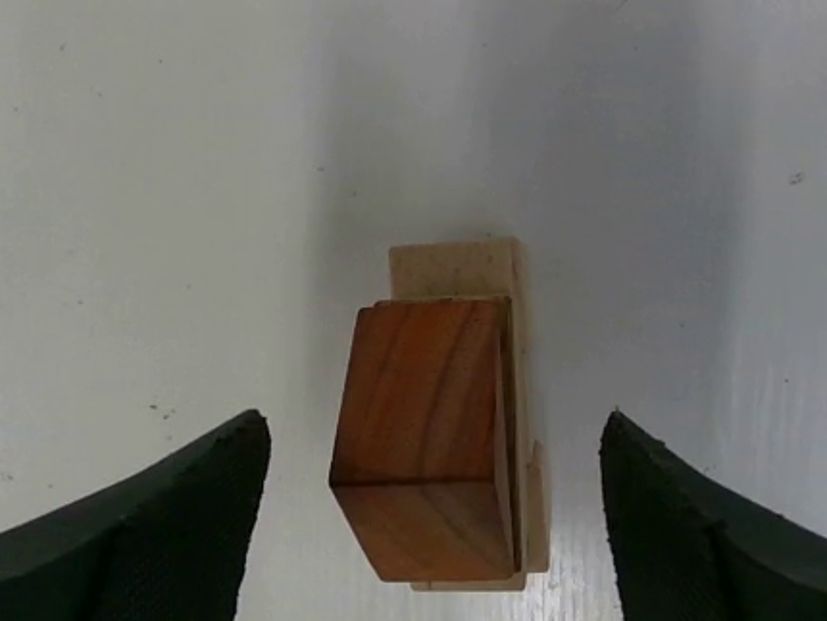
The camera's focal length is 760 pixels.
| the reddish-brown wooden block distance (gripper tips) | 1 centimeter |
